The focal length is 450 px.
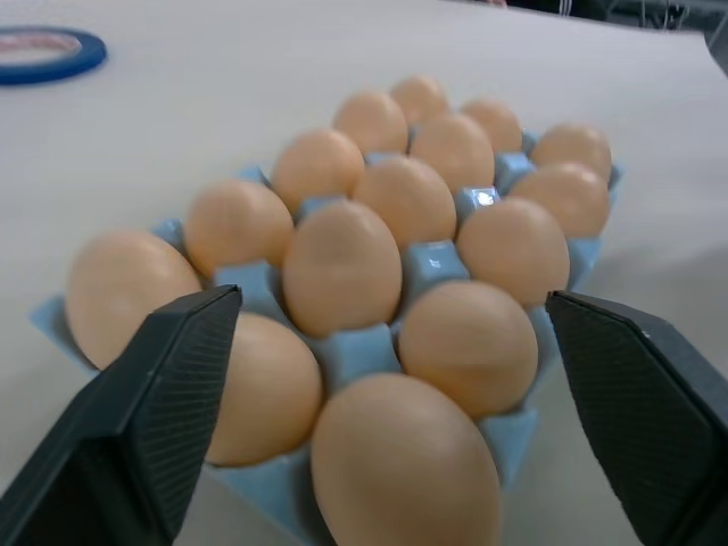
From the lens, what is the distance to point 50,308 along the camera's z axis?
0.144 meters

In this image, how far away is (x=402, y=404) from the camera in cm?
10.1

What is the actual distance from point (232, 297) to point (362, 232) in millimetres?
56

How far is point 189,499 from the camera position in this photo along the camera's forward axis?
72mm

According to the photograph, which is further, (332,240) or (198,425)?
(332,240)

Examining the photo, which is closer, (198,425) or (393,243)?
(198,425)

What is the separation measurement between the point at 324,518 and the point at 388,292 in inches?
2.62

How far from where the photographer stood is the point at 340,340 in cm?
12.9

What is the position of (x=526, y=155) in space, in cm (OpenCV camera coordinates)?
(8.5, -6.2, 23.3)

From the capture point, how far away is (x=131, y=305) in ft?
0.412

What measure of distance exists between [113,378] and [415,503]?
6.1cm

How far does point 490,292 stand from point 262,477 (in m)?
0.079

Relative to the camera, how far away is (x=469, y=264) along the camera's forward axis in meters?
0.157

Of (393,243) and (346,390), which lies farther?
(393,243)

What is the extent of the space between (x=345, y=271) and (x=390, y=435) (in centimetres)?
5.6

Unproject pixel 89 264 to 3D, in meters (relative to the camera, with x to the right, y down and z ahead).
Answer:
(-0.081, -0.003, 0.131)

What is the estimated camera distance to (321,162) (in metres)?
0.184

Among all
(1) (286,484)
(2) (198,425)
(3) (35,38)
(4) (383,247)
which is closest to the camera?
(2) (198,425)

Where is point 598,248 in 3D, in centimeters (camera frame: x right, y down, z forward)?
(9.5, -1.0, 17.8)

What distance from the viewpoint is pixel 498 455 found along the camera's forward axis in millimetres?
110

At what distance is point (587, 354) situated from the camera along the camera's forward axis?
0.277ft

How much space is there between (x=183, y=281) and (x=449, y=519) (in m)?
0.100

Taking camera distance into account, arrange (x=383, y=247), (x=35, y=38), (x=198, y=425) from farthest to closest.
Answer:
(x=35, y=38) > (x=383, y=247) > (x=198, y=425)
